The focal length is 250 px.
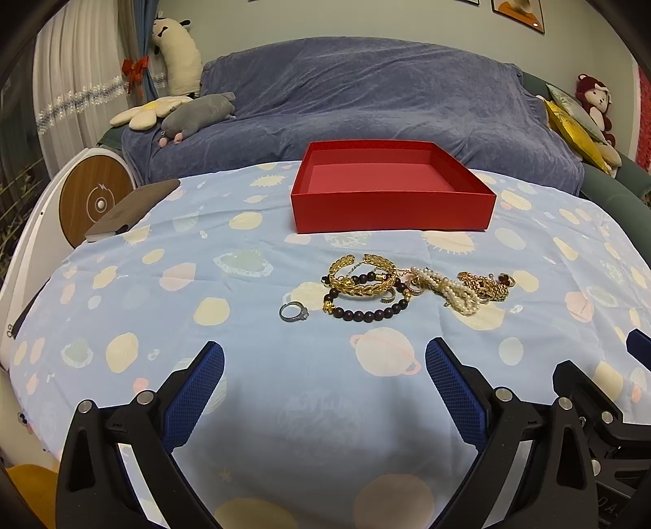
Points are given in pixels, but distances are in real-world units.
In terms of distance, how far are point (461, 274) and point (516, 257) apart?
0.315 ft

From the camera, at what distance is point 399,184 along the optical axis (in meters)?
0.372

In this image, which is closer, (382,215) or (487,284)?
(487,284)

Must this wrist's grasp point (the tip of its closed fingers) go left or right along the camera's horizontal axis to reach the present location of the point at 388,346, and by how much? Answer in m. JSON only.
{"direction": "right", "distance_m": 0.044}

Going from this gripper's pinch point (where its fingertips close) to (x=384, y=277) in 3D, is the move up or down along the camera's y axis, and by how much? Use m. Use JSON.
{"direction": "up", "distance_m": 0.031}

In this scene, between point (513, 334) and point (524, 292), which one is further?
point (524, 292)

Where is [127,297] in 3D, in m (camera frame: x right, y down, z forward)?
(-0.230, 0.028, 0.222)

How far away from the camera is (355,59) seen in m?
0.949

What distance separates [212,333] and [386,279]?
156mm

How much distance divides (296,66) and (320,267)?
1.394 metres

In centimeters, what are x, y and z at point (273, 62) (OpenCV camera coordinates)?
(-31.9, -125.2, 107.6)

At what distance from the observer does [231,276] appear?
0.238m

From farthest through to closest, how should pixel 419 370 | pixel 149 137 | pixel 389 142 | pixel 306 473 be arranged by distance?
pixel 149 137
pixel 389 142
pixel 419 370
pixel 306 473

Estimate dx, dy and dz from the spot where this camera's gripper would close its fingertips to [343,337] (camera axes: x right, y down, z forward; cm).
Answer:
(1.2, 1.2, 5.1)

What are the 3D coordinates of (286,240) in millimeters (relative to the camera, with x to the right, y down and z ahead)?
(-45, -37, 278)

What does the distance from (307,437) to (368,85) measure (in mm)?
1348

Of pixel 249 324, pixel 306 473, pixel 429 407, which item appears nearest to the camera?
pixel 306 473

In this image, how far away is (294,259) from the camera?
251 millimetres

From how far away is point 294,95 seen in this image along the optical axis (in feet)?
3.470

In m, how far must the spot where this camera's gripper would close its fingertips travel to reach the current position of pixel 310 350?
0.050

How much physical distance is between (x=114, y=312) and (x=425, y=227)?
0.372 meters

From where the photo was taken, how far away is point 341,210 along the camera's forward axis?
0.263 metres

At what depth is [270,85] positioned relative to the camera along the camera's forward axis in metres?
1.117

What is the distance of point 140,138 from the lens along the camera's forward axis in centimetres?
84.4

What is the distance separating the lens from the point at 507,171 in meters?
0.740

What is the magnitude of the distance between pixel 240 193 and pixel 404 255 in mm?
277
